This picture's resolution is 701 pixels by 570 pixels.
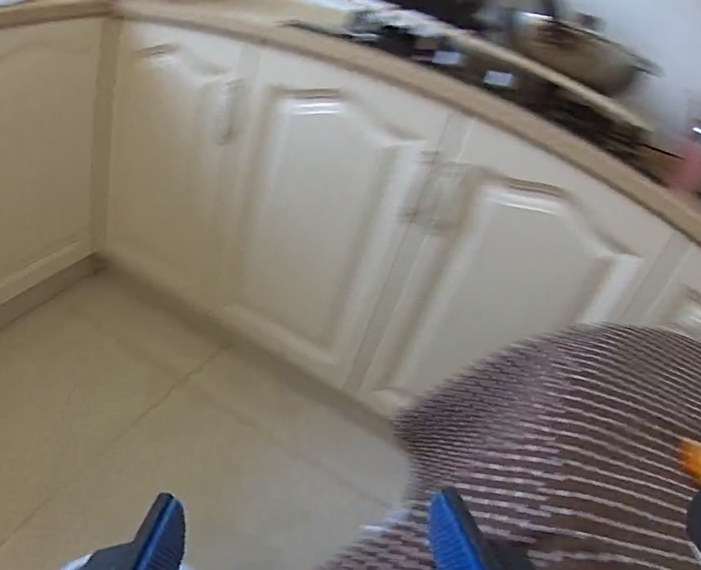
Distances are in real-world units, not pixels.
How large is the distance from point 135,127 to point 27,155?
263mm

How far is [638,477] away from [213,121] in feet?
3.211

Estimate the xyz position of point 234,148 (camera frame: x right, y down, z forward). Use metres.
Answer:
(-0.231, -0.287, 1.000)

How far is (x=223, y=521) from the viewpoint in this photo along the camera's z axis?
2.861 ft

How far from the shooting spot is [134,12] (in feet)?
3.110

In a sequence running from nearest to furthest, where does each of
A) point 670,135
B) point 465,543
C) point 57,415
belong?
point 465,543, point 57,415, point 670,135

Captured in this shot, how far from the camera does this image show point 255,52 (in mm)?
889

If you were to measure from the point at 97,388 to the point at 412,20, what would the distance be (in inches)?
40.98

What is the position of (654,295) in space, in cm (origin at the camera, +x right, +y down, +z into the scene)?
(51.7, -0.4, 75.1)

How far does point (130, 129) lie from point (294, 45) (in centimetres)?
48.6

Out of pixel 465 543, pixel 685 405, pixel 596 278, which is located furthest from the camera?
pixel 596 278

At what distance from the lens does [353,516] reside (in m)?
0.970

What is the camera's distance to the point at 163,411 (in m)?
1.045

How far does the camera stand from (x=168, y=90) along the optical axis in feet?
3.290

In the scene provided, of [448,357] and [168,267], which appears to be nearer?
[448,357]

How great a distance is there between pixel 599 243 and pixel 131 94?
3.353 feet

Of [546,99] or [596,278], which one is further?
[546,99]

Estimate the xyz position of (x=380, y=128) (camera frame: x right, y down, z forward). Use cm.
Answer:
(5.6, -27.5, 86.0)

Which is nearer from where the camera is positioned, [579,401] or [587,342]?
[579,401]

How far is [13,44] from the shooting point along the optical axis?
0.769 metres

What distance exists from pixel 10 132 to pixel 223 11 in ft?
1.683

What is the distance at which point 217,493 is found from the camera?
923 millimetres

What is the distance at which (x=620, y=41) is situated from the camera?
1.049m
